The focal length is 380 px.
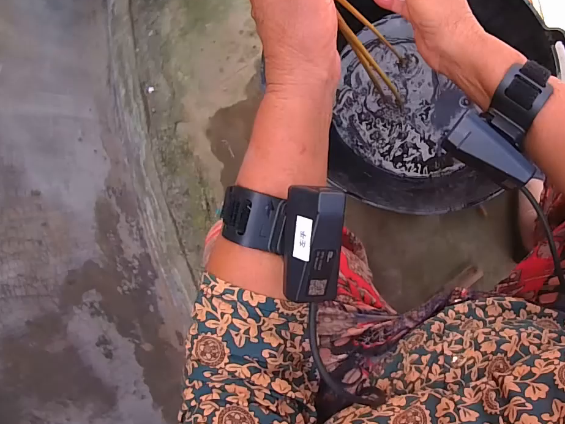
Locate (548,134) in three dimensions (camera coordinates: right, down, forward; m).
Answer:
(0.181, -0.055, 0.210)

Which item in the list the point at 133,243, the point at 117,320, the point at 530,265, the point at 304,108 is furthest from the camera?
the point at 133,243

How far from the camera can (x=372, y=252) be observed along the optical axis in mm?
731

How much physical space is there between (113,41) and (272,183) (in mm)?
823

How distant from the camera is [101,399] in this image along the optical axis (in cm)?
51.2

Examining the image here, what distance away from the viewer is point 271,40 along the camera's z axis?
21.8 centimetres

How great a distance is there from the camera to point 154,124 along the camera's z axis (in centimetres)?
82.1

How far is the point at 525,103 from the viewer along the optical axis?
21.4cm

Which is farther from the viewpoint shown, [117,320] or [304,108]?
[117,320]

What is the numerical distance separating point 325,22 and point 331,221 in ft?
0.392

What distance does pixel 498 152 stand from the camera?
0.235 m

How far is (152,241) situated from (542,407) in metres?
0.780

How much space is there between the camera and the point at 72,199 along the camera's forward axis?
2.042 ft

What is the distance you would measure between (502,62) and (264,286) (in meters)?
0.232

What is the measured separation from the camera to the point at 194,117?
815mm

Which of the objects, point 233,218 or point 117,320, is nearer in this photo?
point 233,218

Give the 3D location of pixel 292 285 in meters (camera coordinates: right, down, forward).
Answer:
(0.005, 0.044, 0.223)

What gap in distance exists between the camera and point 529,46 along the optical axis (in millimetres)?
461

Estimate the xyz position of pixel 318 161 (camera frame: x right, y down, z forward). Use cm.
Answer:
(2.4, -3.4, 25.1)

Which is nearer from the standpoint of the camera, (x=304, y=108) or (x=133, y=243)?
(x=304, y=108)

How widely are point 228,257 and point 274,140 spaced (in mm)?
82

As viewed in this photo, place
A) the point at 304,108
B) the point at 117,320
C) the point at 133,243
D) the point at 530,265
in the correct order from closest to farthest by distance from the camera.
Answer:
the point at 304,108 → the point at 530,265 → the point at 117,320 → the point at 133,243

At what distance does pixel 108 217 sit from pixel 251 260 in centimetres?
57.1
